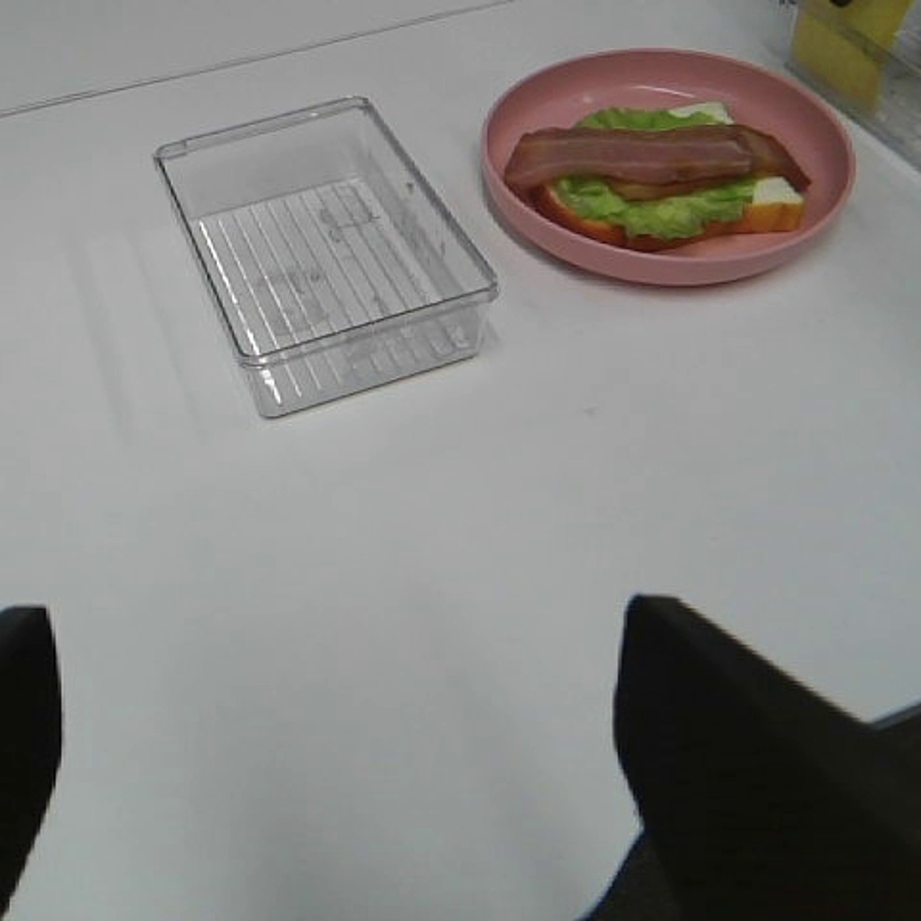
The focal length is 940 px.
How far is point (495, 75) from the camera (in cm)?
67.2
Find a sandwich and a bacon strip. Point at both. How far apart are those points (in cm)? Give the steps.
Sandwich: pixel (651, 181), depth ≈ 52.9 cm
Bacon strip: pixel (697, 152), depth ≈ 53.7 cm
Difference in the image plane ≈ 3.3 cm
Depth difference = 53.7 − 52.9 = 0.8 cm
Distance = √(difference in the image plane² + depth difference²) = √(3.3² + 0.8²) = 3.4 cm
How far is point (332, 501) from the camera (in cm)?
43.9
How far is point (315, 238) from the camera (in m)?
0.56
